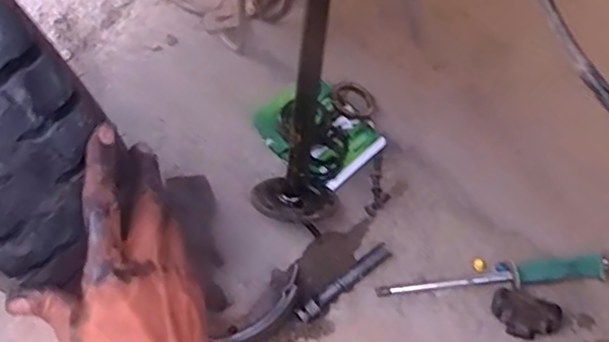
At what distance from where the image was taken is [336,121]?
75.6cm

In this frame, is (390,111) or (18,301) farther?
(390,111)

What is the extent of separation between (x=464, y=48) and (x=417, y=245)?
28.8 cm

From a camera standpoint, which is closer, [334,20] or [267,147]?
[267,147]

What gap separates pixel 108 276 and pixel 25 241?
5.7 centimetres

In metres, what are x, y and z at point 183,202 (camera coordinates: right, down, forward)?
(-0.145, 0.037, 0.696)

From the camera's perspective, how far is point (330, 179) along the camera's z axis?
0.723 metres

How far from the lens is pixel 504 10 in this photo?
0.799 m

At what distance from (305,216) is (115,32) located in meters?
0.439

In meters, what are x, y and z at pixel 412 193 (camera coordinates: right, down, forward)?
(0.135, 0.028, 0.725)

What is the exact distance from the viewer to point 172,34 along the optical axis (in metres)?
0.859

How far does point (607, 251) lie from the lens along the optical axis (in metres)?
0.669

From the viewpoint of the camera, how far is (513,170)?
2.355 ft

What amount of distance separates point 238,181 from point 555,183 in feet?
1.274

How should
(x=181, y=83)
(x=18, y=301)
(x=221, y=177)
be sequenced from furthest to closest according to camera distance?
(x=181, y=83) > (x=221, y=177) > (x=18, y=301)

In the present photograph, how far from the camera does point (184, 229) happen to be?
696mm

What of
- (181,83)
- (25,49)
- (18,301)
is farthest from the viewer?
(181,83)

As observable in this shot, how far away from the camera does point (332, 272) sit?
69.0cm

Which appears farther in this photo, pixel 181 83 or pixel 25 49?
pixel 181 83

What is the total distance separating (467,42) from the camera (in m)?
0.796

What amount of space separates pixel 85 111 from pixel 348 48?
0.527 m

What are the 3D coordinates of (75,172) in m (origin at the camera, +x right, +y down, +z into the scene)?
(-0.143, 0.001, 0.360)

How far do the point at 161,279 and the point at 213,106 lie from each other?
1.516 feet
